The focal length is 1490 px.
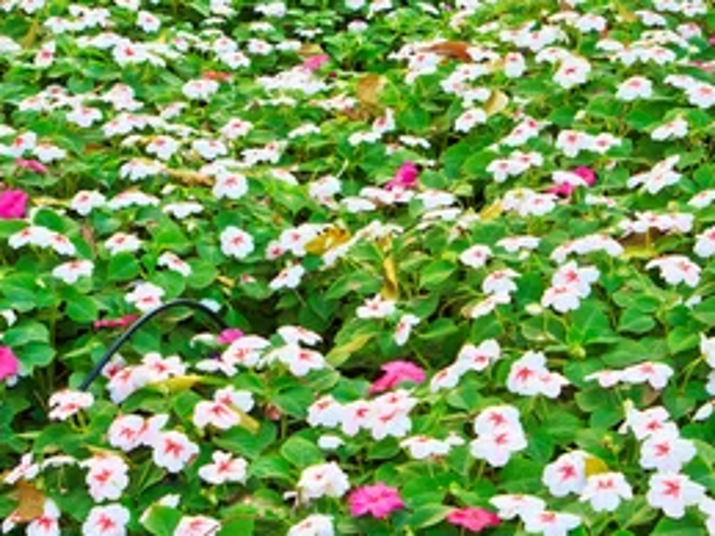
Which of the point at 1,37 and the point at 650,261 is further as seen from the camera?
the point at 1,37

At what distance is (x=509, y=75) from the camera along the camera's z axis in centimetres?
353

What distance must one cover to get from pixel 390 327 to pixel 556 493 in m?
0.68

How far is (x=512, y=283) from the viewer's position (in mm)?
2659

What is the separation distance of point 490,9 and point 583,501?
2179 millimetres

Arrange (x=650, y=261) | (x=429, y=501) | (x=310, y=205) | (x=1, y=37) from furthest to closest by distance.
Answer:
(x=1, y=37), (x=310, y=205), (x=650, y=261), (x=429, y=501)

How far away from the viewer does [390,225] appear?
3082mm

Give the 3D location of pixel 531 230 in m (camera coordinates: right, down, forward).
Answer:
(0.34, -0.07, 2.91)

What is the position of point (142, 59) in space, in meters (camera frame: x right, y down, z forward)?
(-0.57, -0.55, 3.93)

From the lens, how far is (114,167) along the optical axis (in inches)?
135

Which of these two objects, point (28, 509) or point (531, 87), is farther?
point (531, 87)

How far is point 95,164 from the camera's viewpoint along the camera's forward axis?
342 centimetres

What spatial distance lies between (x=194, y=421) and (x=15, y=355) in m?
0.45

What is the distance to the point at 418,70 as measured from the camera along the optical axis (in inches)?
145

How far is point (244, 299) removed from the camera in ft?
9.94

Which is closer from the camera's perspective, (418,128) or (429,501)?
(429,501)

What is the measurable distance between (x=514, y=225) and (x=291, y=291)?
467 millimetres

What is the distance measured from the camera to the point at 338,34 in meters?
4.32

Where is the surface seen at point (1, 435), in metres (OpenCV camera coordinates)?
(-0.62, 0.29, 2.66)

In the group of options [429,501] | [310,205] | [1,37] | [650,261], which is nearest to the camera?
[429,501]

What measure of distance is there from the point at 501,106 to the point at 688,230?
807 millimetres

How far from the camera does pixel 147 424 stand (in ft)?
8.24

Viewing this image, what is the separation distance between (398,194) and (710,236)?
0.77 m
